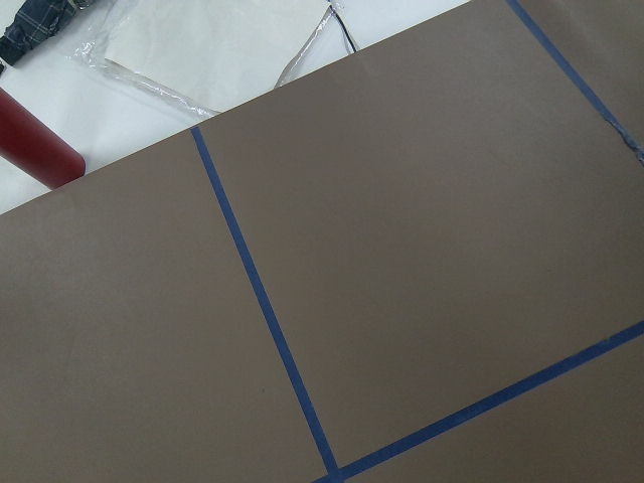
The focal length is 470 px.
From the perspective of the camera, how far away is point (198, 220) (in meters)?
0.50

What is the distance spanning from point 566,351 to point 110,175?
1.661ft

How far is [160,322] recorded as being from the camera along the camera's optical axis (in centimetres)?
47.2

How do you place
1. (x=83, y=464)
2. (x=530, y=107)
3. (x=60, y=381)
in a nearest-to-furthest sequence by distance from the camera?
(x=83, y=464) < (x=60, y=381) < (x=530, y=107)

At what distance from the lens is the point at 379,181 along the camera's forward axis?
0.49 meters

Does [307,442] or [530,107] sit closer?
[307,442]

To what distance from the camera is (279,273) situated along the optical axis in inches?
18.65

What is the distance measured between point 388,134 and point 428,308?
19.5 cm

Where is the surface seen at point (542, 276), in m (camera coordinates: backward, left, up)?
(-0.441, -0.208, -0.030)

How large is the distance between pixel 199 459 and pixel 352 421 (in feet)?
0.47

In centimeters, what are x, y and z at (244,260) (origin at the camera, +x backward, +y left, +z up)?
(-48.3, 8.1, -1.6)

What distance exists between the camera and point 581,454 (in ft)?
1.28

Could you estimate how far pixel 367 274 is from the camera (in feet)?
1.52

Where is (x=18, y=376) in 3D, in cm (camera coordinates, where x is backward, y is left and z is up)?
(-47.2, 30.8, -13.4)

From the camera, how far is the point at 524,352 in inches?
16.56

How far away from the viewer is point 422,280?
454 millimetres

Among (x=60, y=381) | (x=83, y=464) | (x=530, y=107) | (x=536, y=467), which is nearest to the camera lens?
(x=536, y=467)

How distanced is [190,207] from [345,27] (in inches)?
15.02

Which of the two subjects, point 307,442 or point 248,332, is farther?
point 248,332

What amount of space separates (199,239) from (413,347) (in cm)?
24.5

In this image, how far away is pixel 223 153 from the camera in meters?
0.53

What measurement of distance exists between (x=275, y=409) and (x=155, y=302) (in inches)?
6.48

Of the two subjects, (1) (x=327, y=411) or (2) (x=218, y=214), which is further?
(2) (x=218, y=214)
